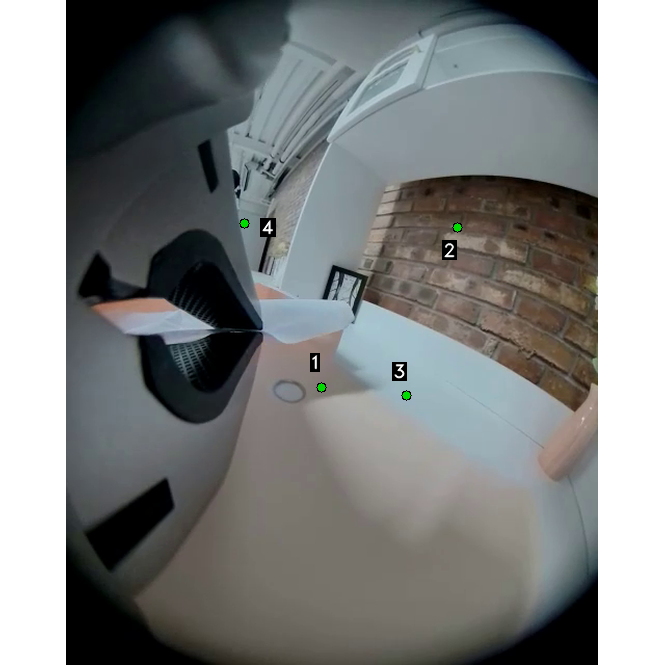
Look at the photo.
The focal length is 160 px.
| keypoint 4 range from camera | 176.4 cm. |
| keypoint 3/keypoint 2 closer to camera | Keypoint 3. |
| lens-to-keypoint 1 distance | 14.9 cm. |
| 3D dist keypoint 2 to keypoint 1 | 51.8 cm. |
